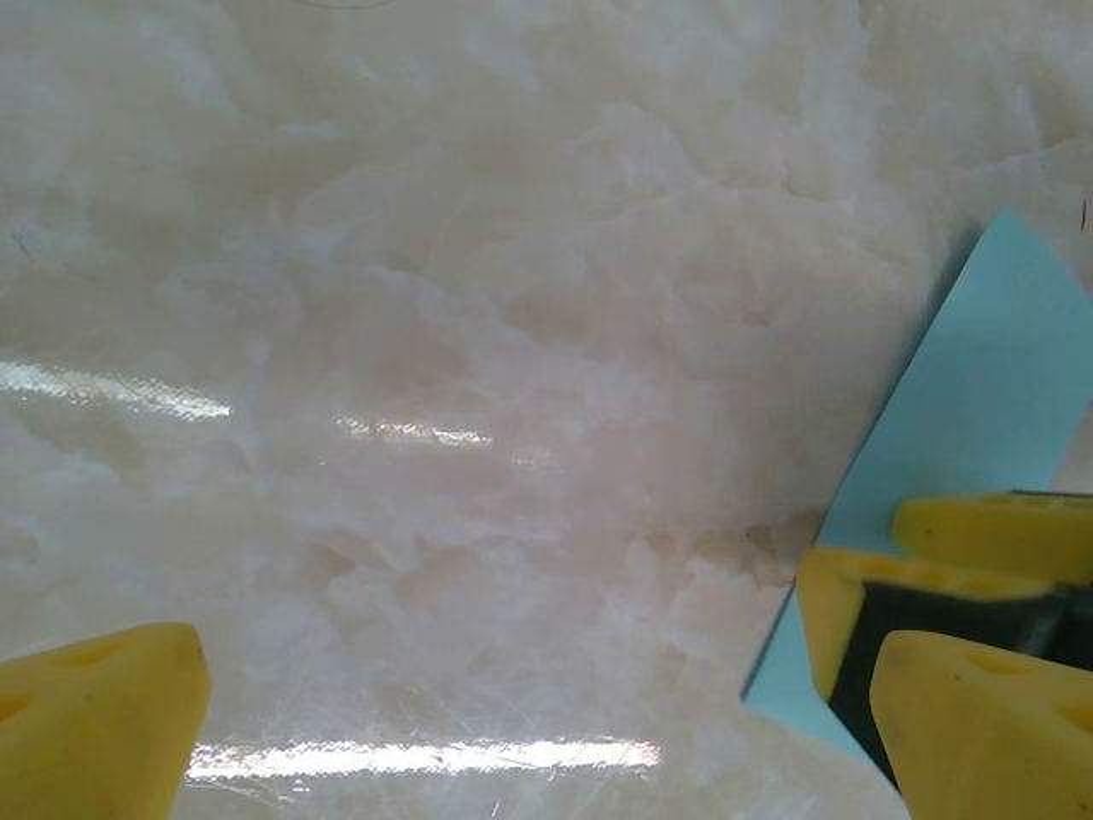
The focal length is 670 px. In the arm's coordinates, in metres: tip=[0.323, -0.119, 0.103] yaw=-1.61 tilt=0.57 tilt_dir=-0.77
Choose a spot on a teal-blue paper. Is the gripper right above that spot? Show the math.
Teal-blue paper: at (987, 402)
Where the gripper would land: (404, 534)
Error right in the image ≈ 0.216 m
Error up in the image ≈ 0.033 m
Image right, in the arm's axes = (cos(yaw), sin(yaw)) = (cos(-1.61), sin(-1.61)) = (-0.039, -0.999)
Image up, in the arm's axes = (-sin(yaw), cos(yaw)) = (0.999, -0.039)
Move = error right * image right + error up * image up = 0.216 * (-0.039, -0.999) + 0.033 * (0.999, -0.039) = (0.025, -0.217) m
Target = tip + move = (0.323, -0.119) + (0.025, -0.217) = (0.348, -0.336) m
Length of the move = sqrt(0.025^2 + (-0.217)^2) = 0.218 m
Lined up (within 0.02 m)? 0.218 >= 0.02, so no
